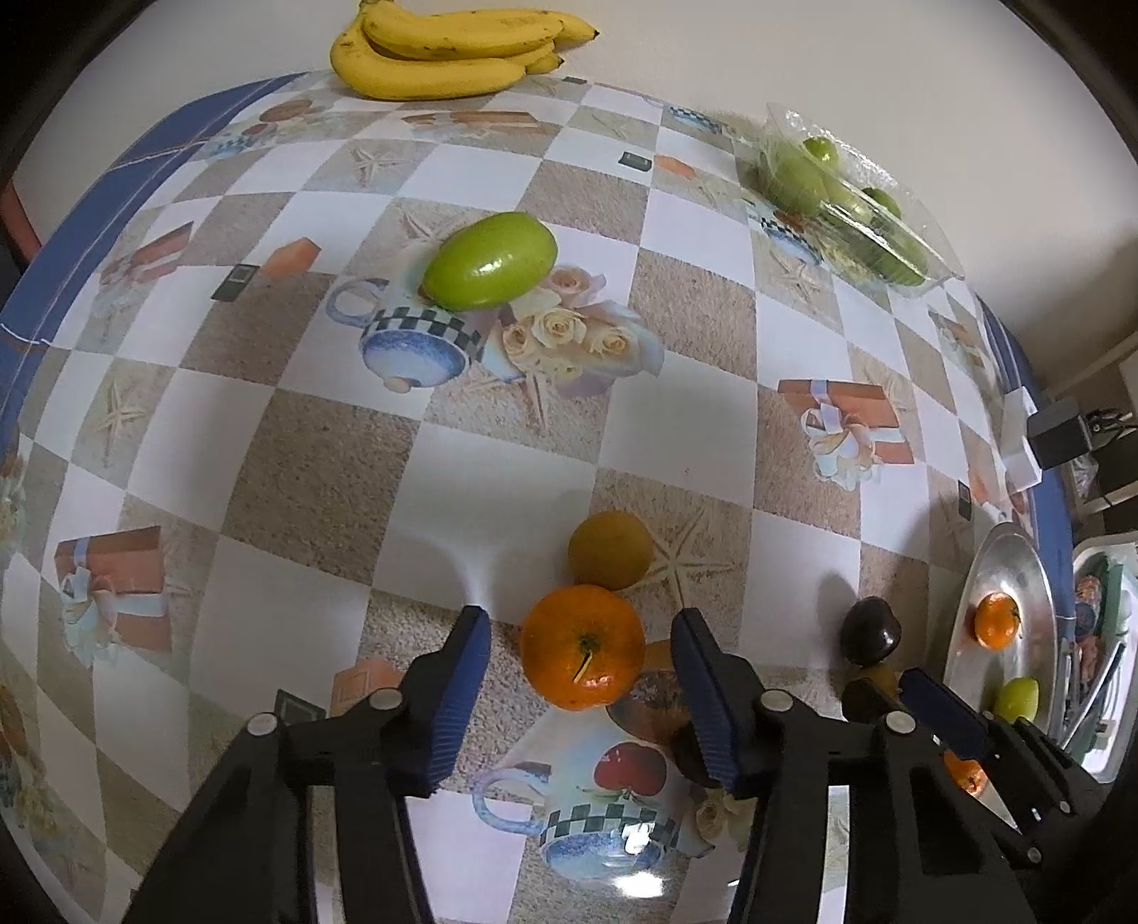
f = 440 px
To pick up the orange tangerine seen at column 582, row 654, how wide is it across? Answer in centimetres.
~3.6cm

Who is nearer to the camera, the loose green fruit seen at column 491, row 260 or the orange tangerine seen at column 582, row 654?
the orange tangerine

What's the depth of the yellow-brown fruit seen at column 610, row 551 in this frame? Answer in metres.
~0.131m

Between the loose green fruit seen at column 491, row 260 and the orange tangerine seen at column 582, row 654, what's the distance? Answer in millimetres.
~137mm

